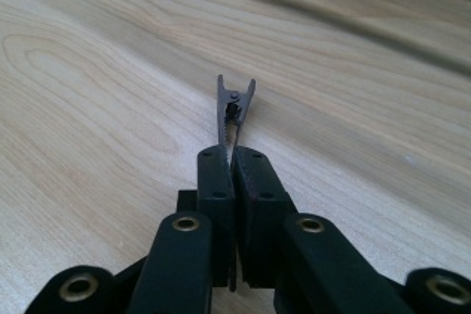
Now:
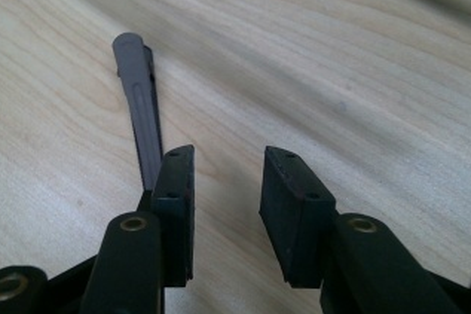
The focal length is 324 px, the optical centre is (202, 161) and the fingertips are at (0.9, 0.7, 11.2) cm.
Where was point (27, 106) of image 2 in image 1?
[77, 143]
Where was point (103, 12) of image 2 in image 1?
[164, 70]
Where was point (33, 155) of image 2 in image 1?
[74, 191]
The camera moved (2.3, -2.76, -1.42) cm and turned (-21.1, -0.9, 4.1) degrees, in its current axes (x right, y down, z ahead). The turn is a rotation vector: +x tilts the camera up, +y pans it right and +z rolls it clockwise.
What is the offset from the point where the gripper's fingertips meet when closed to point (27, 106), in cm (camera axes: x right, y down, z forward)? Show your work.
In image 1: (77, 143)
Lens distortion: small
Corrected for the turn = (77, 143) rotated by (21.1, 0.9, -4.1) degrees = (66, 26)
Parallax in y = 26 - 106 = -80 px
Pixels from centre = 26 - 161 = -135 px
Depth = (focal length × move down - pixels from centre × move ahead) / parallax = (324 × (-2.76) - (-135) × (-1.42)) / (-80) = (-894.24 - 191.7) / (-80) = -1085.94 / (-80) = 13.6 cm
Right of the camera = (x - centre x) × depth / focal length = (27 - 202) × 13.6 / 324 = -7.3 cm
Down from the camera = (y - centre y) × depth / focal length = (106 - 161) × 13.6 / 324 = -2.3 cm
From the fingertips = (right, down, depth) - fingertips = (-7.3, -2.3, 13.6) - (0.9, 0.7, 11.2) = (-8.2, -3.0, 2.4) cm
Between the fingers? no
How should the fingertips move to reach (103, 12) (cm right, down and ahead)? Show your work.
In image 1: (164, 70)
Lens distortion: small
Corrected for the turn = (164, 70) rotated by (21.1, 0.9, -4.1) degrees = (150, -77)
Parallax in y = -77 - 12 = -89 px
Pixels from centre = -77 - 161 = -238 px
Depth = (focal length × move down - pixels from centre × move ahead) / parallax = (324 × (-2.76) - (-238) × (-1.42)) / (-89) = (-894.24 - 337.96) / (-89) = -1232.2 / (-89) = 13.8 cm
Right of the camera = (x - centre x) × depth / focal length = (103 - 202) × 13.8 / 324 = -4.2 cm
Down from the camera = (y - centre y) × depth / focal length = (12 - 161) × 13.8 / 324 = -6.3 cm
From the fingertips = (right, down, depth) - fingertips = (-4.2, -6.3, 13.8) - (0.9, 0.7, 11.2) = (-5.1, -7.0, 2.6) cm
Between the fingers? no
